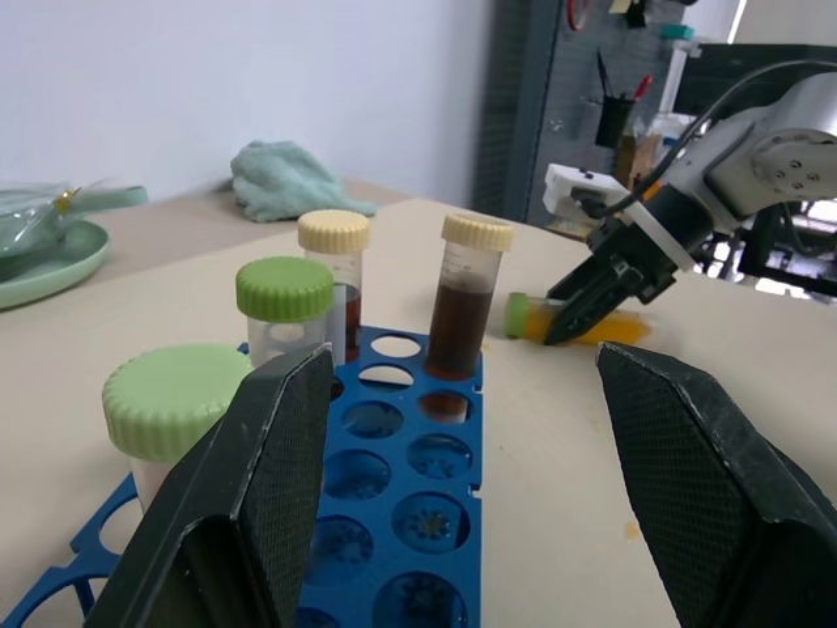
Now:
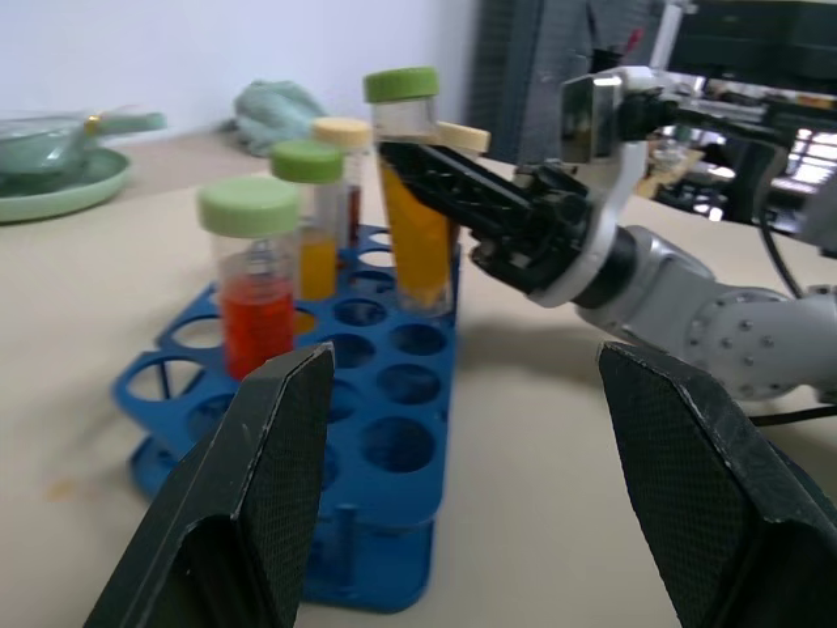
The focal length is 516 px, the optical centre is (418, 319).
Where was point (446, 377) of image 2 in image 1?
[472, 594]
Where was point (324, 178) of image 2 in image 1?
[307, 313]
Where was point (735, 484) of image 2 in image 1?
on the gripper
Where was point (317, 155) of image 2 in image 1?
[297, 284]
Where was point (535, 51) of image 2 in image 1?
[546, 100]
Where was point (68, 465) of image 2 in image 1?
out of view
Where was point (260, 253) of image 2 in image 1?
hidden
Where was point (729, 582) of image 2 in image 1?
on the gripper
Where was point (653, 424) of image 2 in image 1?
on the gripper
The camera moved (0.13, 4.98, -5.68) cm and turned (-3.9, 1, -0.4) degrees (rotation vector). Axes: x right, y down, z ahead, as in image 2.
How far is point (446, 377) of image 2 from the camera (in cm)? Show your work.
In image 1: (472, 594)
Lens distortion: small
Without the rotation = (472, 594) rotated by (3.9, -1, 0.4) degrees = (460, 550)
Parallax in y = 550 - 377 = 173 px
Pixels from centre = 550 - 319 = 231 px
Depth = (focal length * move down - pixels from centre * move ahead) / parallax = (516 * 4.98 - 231 * (-5.68)) / 173 = (2569.68 - (-1312.08)) / 173 = 3881.76 / 173 = 22.4 cm
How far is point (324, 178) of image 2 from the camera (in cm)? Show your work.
In image 1: (307, 313)
Lens distortion: small
Without the rotation = (307, 313) rotated by (3.9, -1, 0.4) degrees = (297, 277)
Parallax in y = 277 - 178 = 99 px
Pixels from centre = 277 - 319 = -42 px
Depth = (focal length * move down - pixels from centre * move ahead) / parallax = (516 * 4.98 - (-42) * (-5.68)) / 99 = (2569.68 - 238.56) / 99 = 2331.12 / 99 = 23.5 cm
